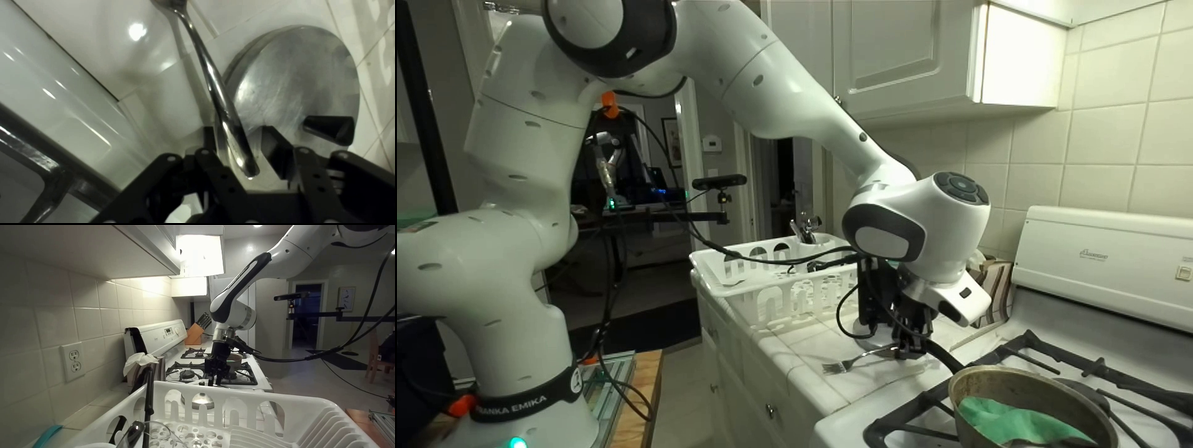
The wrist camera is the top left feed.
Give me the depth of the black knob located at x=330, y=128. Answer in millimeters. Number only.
169
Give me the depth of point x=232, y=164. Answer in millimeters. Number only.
167
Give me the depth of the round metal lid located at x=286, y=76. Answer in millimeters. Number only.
172
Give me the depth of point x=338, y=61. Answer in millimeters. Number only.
192
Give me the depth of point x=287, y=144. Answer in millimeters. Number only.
138
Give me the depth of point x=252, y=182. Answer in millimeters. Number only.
183
